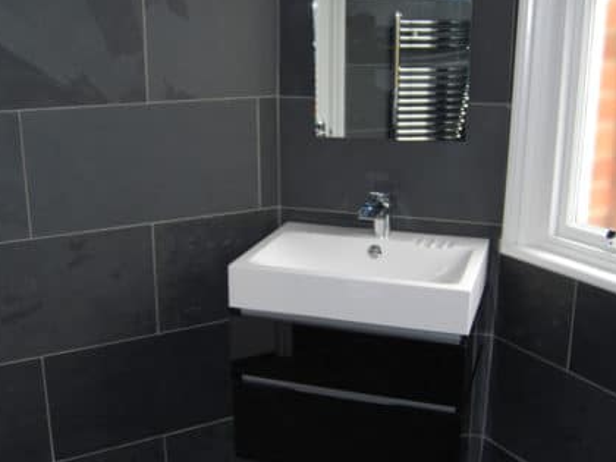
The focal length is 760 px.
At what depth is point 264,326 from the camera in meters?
2.04

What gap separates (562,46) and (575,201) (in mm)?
422

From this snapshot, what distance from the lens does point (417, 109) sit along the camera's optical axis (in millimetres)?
2260

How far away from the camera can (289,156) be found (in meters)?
2.43

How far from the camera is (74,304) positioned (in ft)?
7.16

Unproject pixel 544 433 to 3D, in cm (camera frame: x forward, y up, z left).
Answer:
(219, -57, -67)

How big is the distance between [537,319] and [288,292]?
28.4 inches

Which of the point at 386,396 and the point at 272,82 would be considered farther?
the point at 272,82

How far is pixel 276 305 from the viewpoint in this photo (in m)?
2.00

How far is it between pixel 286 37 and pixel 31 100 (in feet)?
2.58

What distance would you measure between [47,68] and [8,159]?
0.27m

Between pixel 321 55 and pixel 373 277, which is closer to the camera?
pixel 373 277

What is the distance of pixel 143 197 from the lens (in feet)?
7.30

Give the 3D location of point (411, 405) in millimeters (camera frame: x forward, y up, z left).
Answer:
(1977, -449, -265)

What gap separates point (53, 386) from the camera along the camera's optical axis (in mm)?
2197

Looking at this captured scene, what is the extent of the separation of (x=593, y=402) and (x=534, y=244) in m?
0.47

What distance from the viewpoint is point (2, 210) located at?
2.03 m

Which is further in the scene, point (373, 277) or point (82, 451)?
point (82, 451)

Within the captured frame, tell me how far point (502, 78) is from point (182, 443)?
148 cm

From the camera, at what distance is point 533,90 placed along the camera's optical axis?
2126 mm

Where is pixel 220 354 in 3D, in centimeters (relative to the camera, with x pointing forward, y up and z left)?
(245, -40, 28)
